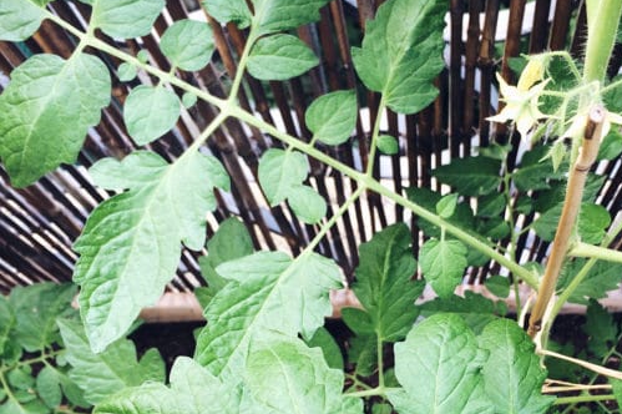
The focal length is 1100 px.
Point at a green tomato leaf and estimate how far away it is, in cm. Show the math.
Position in the image: (141, 236)
Opposite edges: (86, 333), (188, 151)
Apparent span = √((188 - 86)² + (333 - 151)²) = 209 px
Real span ≈ 10.7 cm
Depth = focal length · real span / apparent span = 1100 · 10.7 / 209 = 56.3 cm
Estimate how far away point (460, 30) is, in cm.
70.0
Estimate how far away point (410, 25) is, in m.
0.60
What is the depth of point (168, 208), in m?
0.57
